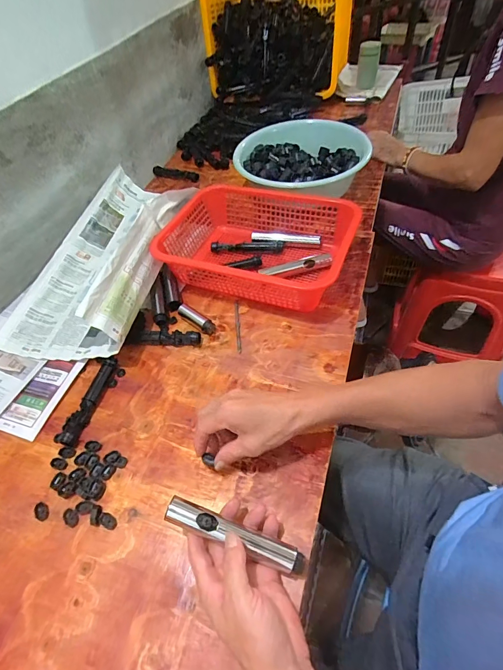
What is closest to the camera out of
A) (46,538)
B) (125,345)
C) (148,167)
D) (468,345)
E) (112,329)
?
(46,538)

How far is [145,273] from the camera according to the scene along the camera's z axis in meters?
0.606

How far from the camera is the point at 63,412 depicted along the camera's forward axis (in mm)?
539

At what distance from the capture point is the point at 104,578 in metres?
0.401

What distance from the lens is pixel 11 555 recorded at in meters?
0.425

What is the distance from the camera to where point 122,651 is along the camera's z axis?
0.361m

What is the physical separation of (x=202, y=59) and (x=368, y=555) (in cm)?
131.6

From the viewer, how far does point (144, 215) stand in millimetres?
632

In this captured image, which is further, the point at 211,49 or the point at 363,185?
the point at 211,49

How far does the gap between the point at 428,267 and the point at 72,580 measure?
97.3 cm

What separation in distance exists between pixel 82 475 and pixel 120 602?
0.155 m

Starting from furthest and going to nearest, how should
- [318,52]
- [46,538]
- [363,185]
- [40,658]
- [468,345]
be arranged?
[468,345] → [318,52] → [363,185] → [46,538] → [40,658]

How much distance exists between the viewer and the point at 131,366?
58.3 cm

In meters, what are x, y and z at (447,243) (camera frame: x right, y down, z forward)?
(0.462, -0.215, 0.842)

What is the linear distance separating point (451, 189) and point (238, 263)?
0.515 meters

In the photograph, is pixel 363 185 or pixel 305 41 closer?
pixel 363 185

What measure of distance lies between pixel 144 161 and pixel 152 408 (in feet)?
2.265

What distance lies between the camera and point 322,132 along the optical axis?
82.1cm

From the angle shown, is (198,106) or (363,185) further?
(198,106)

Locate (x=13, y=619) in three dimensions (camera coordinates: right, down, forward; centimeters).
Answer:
(-25.6, 30.6, 38.7)

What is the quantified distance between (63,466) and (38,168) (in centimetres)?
53.3

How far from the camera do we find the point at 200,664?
1.153 ft

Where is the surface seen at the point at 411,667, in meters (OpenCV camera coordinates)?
(0.175, 0.363, 0.397)
